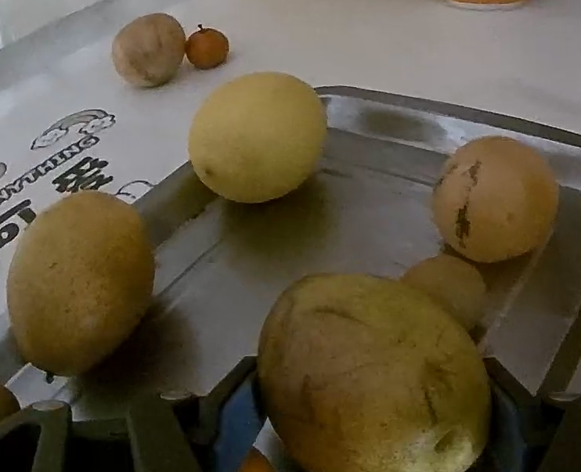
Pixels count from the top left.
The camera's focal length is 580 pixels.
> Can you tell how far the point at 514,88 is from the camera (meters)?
0.30 m
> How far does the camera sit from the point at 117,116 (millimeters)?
352 mm
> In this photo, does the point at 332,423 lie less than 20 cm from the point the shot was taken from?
yep
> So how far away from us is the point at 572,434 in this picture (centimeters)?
8 cm
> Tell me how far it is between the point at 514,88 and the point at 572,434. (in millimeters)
263 mm
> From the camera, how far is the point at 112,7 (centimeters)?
47 cm
